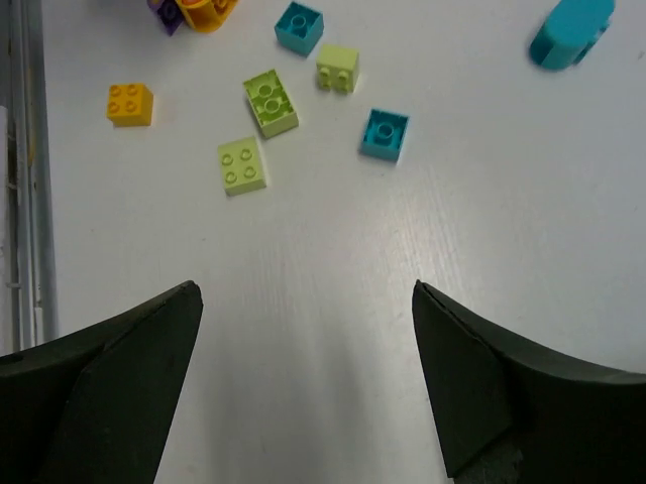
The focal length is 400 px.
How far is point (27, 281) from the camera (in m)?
0.342
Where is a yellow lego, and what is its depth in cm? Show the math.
Location: (128, 100)
Edge pixels: (108, 105), (151, 105)
Apparent span = 151 - 108 = 43 px
True span ≈ 3.6 cm
Distance from the camera = focal length · true span / apparent span = 400 · 3.6 / 43 = 33.5 cm
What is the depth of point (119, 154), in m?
0.357
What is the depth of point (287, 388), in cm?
30.3
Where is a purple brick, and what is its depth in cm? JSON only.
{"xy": [174, 22], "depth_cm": 37.4}
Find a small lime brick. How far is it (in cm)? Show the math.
Location: (240, 163)
Edge pixels: (235, 141), (246, 191)
Apparent span = √((246 - 235)² + (191 - 141)²) = 51 px
True span ≈ 4.5 cm
Distance from the camera = focal length · true span / apparent span = 400 · 4.5 / 51 = 35.3 cm
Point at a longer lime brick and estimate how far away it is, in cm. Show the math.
Location: (275, 113)
Edge pixels: (258, 75), (283, 131)
Apparent span = √((283 - 258)² + (131 - 75)²) = 61 px
True span ≈ 5.3 cm
Distance from the camera = focal length · true span / apparent span = 400 · 5.3 / 61 = 34.8 cm
